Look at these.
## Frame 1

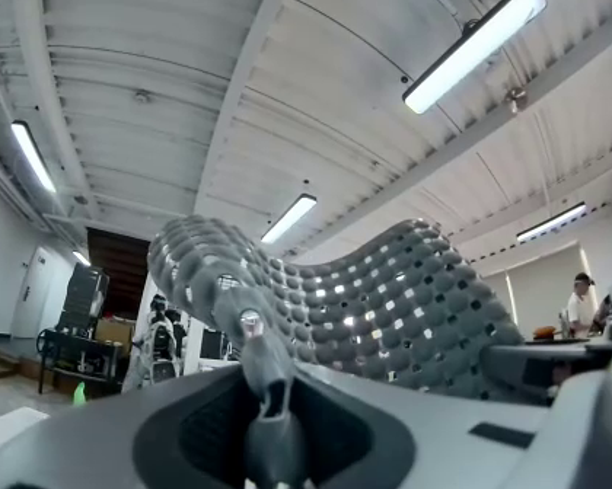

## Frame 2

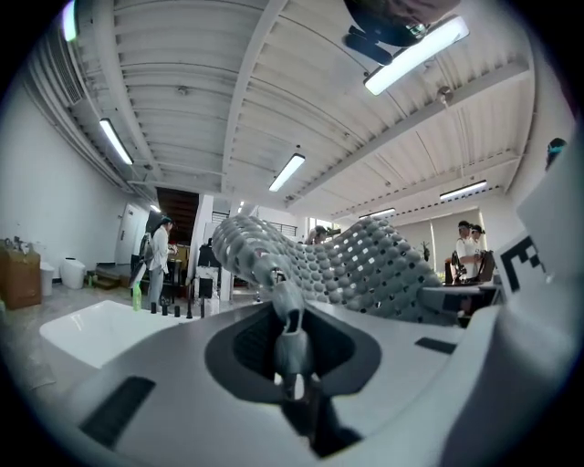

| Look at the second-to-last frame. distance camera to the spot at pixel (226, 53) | 130 cm |
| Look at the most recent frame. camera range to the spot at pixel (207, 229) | 401 cm |
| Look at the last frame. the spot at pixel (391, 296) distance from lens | 16 cm |
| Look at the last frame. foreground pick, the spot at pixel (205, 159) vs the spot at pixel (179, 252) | The spot at pixel (205, 159) |
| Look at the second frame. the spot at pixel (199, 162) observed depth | 222 cm |
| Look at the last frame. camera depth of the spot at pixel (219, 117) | 138 cm |
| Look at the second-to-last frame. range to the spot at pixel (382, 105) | 180 cm |
